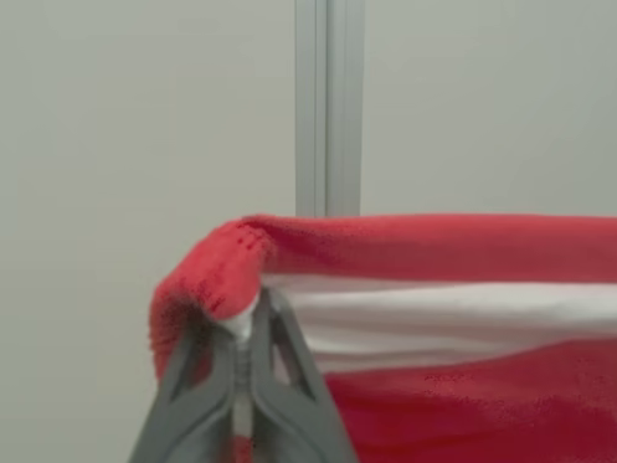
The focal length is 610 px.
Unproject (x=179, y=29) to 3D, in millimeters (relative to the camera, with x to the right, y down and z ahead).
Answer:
(-103, -163, 491)

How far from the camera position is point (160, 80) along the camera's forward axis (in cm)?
48.7

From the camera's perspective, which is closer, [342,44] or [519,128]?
[342,44]

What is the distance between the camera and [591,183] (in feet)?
2.173

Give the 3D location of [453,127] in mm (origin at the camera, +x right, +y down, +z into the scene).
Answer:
(140, -100, 608)

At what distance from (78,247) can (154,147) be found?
10.2 centimetres

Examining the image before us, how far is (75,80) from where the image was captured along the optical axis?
455mm

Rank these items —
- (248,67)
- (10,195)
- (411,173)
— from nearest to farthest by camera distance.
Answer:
(10,195)
(248,67)
(411,173)

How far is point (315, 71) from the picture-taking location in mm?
550

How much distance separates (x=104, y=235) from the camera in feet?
1.574

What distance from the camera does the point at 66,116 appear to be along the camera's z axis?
1.495 feet

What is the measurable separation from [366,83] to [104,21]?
0.238 metres

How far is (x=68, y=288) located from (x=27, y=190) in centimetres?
8.3

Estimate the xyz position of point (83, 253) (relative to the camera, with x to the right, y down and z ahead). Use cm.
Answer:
(-17.9, 1.8, 47.4)

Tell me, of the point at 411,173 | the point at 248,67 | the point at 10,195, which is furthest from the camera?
the point at 411,173

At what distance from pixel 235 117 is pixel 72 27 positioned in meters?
0.145

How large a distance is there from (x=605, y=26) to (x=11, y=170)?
575 millimetres

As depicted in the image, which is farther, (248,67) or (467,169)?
(467,169)

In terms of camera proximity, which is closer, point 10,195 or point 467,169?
point 10,195

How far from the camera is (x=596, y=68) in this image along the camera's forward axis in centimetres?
64.5

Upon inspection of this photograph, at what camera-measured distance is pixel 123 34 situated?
470mm

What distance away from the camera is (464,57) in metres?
0.606

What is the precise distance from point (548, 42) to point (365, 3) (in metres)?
0.195
